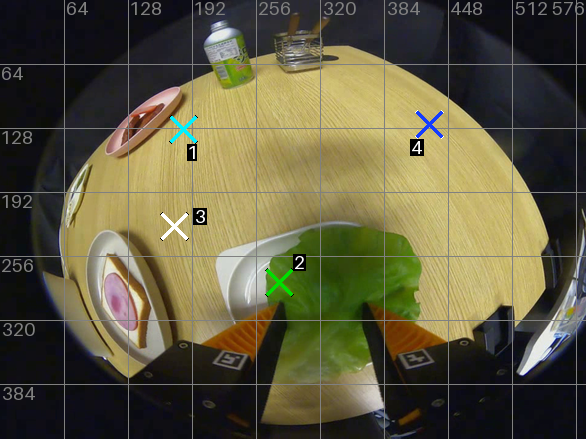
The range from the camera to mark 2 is 5.5 in.
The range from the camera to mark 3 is 7.6 in.
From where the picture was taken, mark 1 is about 9.7 in away.
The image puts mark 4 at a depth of 6.9 in.
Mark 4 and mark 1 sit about 13.5 in from each other.
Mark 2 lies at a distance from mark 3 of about 5.5 in.
